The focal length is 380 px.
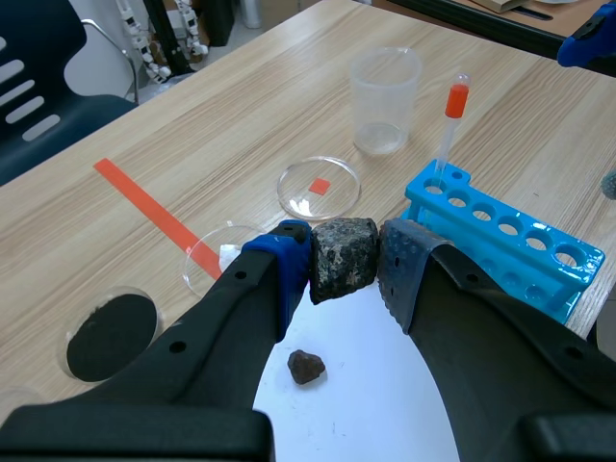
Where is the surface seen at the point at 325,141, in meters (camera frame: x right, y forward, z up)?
(0.018, 0.471, 0.120)

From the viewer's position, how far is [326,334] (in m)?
0.324

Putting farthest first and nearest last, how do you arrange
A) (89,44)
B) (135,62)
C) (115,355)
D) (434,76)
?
(135,62), (89,44), (434,76), (115,355)

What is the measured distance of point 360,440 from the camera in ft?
0.902

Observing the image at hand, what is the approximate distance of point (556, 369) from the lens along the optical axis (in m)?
0.068

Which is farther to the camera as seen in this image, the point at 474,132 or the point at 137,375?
the point at 474,132

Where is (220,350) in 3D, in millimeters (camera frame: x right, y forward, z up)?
(-19, 80, -24)

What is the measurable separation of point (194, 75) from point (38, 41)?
0.619 meters

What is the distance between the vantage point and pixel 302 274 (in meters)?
0.136

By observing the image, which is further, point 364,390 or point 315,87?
point 315,87

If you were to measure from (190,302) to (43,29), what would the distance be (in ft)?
3.118

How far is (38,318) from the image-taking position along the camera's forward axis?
0.351m

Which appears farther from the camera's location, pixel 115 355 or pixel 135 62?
pixel 135 62

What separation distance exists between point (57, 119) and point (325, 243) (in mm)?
1148

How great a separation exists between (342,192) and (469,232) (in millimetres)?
158

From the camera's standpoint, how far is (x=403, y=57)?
0.412 metres

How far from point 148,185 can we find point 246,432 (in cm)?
44.7

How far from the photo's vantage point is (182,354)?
0.242ft

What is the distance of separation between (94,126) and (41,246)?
697 mm

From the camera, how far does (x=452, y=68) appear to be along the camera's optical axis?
544mm

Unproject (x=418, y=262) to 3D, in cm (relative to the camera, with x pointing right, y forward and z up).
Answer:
(3.3, 11.7, -0.8)

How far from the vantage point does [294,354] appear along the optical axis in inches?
11.68

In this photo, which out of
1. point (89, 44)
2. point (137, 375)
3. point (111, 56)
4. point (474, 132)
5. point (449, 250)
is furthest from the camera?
point (111, 56)
